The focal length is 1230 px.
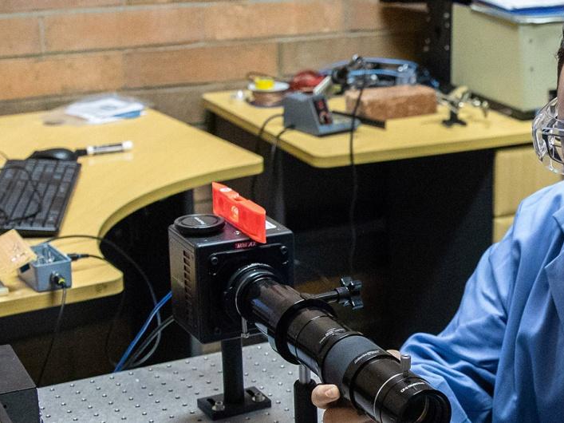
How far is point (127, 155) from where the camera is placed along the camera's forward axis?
264 cm

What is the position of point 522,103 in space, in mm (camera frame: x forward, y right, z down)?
(2843, 563, -255)

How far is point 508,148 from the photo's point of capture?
2.74 meters

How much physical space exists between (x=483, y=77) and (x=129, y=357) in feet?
5.07

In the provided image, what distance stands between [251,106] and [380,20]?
55 centimetres

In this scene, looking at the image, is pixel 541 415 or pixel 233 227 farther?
pixel 541 415

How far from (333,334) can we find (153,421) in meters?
0.40

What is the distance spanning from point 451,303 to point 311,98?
2.08ft

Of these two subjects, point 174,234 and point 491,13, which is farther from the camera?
point 491,13

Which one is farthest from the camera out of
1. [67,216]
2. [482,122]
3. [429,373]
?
[482,122]

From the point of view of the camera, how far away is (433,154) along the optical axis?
8.83ft

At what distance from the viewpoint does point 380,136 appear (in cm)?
271

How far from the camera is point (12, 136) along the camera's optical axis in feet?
9.40

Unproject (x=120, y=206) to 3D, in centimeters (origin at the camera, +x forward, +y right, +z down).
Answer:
(224, -29, -1)

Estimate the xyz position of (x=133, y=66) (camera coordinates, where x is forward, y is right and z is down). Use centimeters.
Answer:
(326, -38, -38)

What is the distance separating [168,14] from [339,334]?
230cm

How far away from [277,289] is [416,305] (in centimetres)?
211

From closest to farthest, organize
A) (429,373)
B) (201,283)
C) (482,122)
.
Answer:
(201,283)
(429,373)
(482,122)

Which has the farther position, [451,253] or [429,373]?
[451,253]

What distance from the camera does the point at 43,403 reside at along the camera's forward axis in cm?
143

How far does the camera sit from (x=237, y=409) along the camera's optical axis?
137 centimetres

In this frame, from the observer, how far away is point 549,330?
1466 mm

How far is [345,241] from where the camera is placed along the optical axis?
3.37m
